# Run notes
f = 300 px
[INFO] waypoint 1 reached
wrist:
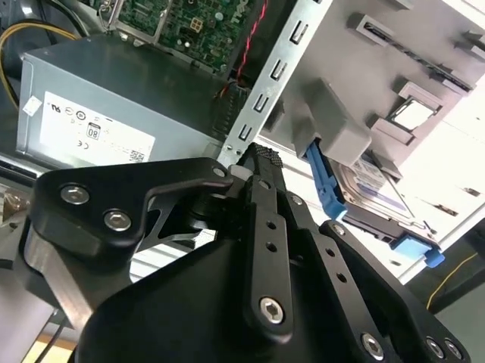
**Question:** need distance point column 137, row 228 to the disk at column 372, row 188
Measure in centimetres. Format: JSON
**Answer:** {"value_cm": 26.4}

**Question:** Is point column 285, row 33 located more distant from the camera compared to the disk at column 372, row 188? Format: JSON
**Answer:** {"value": false}

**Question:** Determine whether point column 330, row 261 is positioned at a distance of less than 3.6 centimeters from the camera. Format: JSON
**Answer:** {"value": false}

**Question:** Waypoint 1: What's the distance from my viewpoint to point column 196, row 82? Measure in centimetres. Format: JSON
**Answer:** {"value_cm": 28.4}

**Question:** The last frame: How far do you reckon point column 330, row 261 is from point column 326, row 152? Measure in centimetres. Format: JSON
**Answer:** {"value_cm": 15.4}

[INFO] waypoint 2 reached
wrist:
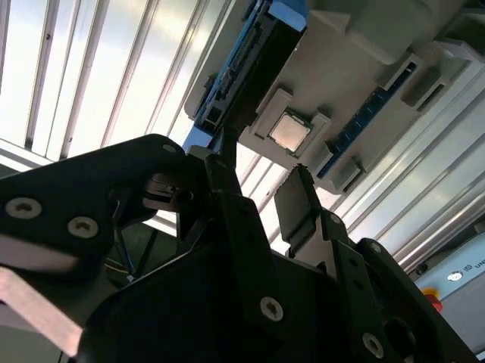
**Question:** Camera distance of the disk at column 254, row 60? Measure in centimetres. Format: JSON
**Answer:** {"value_cm": 14.4}

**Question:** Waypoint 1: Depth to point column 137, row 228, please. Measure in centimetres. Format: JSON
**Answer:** {"value_cm": 7.3}

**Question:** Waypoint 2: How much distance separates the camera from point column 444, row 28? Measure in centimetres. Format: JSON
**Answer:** {"value_cm": 26.3}

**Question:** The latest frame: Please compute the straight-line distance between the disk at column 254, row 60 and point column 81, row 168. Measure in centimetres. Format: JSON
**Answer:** {"value_cm": 9.7}

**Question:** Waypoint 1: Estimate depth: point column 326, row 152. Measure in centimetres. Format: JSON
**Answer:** {"value_cm": 23.0}

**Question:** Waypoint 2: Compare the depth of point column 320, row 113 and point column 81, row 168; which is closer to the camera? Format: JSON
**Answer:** {"value": "point column 81, row 168"}

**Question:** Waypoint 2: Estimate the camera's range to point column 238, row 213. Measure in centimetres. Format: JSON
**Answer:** {"value_cm": 8.7}

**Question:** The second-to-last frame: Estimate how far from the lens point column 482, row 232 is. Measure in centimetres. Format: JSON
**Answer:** {"value_cm": 144.8}

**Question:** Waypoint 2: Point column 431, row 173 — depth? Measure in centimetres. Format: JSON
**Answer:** {"value_cm": 34.7}

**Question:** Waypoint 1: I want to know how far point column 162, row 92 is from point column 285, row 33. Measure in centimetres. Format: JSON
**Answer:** {"value_cm": 11.2}

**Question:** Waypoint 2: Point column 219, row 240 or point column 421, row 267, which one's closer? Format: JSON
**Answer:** {"value": "point column 219, row 240"}

